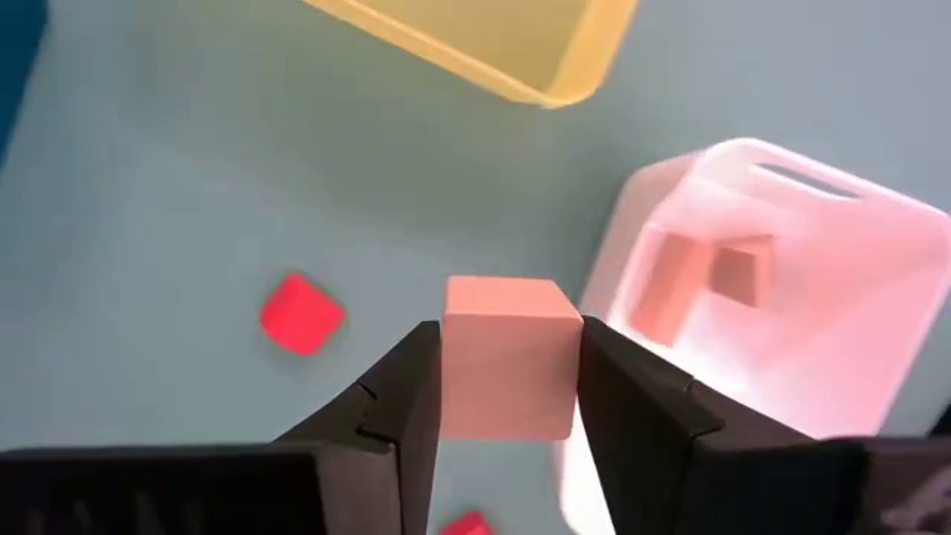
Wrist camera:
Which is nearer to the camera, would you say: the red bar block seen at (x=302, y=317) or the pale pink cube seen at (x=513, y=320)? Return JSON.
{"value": "pale pink cube"}

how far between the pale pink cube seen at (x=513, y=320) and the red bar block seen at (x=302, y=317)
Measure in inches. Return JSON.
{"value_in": 7.8}

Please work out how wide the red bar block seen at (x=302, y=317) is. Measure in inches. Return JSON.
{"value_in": 1.5}

